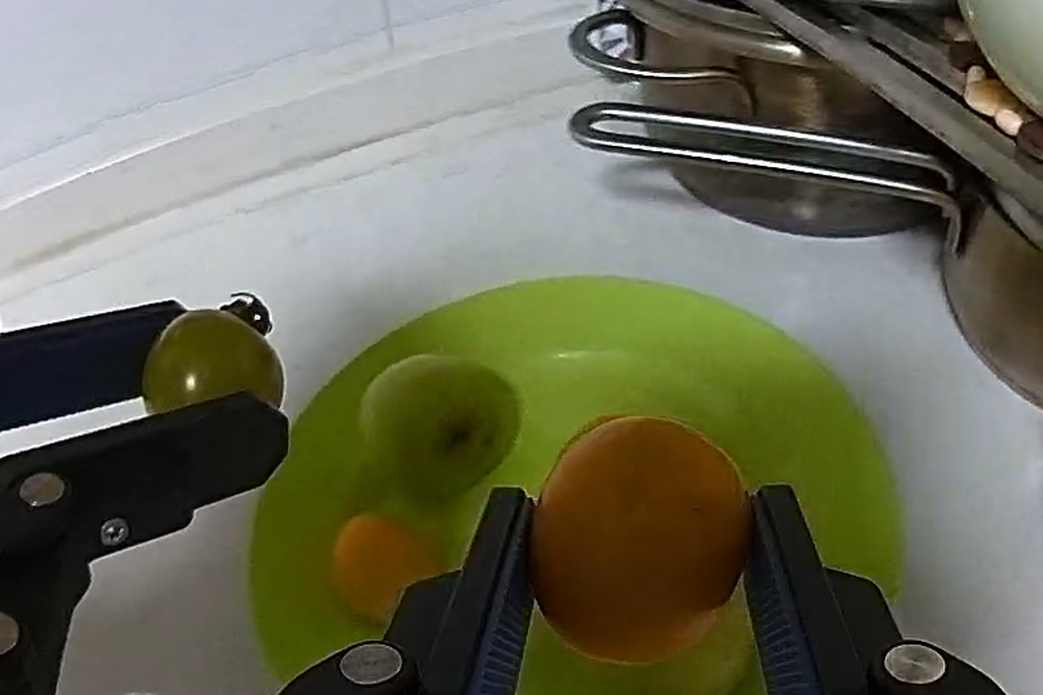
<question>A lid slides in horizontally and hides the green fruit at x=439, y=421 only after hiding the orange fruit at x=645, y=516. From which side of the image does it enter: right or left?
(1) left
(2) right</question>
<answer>(2)</answer>
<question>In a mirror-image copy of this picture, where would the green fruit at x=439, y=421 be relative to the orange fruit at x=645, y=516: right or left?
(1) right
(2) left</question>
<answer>(1)</answer>
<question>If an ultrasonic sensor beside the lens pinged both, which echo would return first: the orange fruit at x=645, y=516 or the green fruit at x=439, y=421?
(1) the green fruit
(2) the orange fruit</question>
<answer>(2)</answer>
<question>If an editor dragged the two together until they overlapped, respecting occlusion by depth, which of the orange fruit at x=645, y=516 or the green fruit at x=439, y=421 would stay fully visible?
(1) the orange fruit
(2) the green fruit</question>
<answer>(1)</answer>
